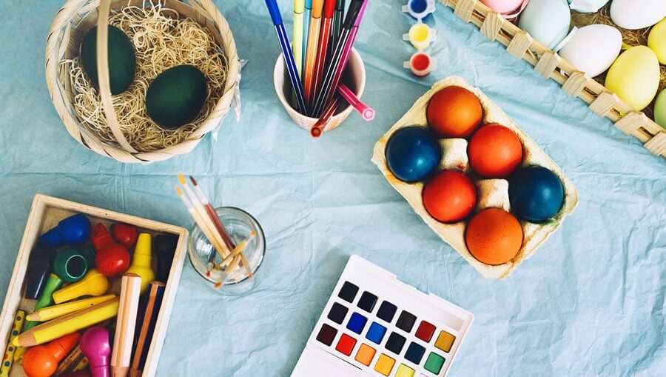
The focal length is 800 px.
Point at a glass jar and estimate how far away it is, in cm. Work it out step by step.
Pixel: (211, 257)
Edges: (217, 292), (240, 209)
Apparent span = √((240 - 217)² + (292 - 209)²) = 86 px
Actual span ≈ 6.9 cm
Distance = focal length × actual span / apparent span = 800 × 6.9 / 86 = 64.2 cm
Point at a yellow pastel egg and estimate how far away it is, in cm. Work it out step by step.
Pixel: (635, 76)
Edges: (631, 106), (638, 46)
Apparent span = √((638 - 631)² + (106 - 46)²) = 60 px
Actual span ≈ 5.1 cm
Distance = focal length × actual span / apparent span = 800 × 5.1 / 60 = 68.0 cm
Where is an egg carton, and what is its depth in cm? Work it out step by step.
Pixel: (483, 186)
Edges: (405, 115), (542, 242)
Apparent span = √((542 - 405)² + (242 - 115)²) = 187 px
Actual span ≈ 15.1 cm
Distance = focal length × actual span / apparent span = 800 × 15.1 / 187 = 64.6 cm
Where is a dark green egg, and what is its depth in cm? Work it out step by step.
Pixel: (115, 58)
Edges: (89, 30), (129, 87)
Apparent span = √((129 - 89)² + (87 - 30)²) = 70 px
Actual span ≈ 5.5 cm
Distance = focal length × actual span / apparent span = 800 × 5.5 / 70 = 62.9 cm
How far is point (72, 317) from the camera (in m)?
0.633
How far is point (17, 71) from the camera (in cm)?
71.2
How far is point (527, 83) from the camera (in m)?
0.711
